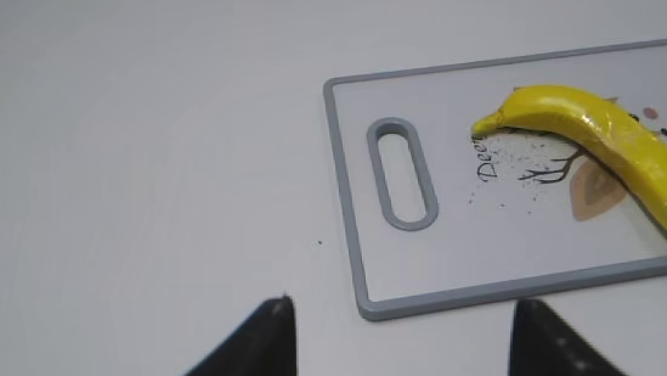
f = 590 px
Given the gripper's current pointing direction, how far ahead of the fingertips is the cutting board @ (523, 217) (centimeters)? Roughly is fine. The cutting board @ (523, 217): 27 cm.
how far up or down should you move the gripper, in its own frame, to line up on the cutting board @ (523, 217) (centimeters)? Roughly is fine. The gripper should go 9 cm down.
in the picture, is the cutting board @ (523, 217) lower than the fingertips No.
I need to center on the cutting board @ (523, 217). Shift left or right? Should be right.
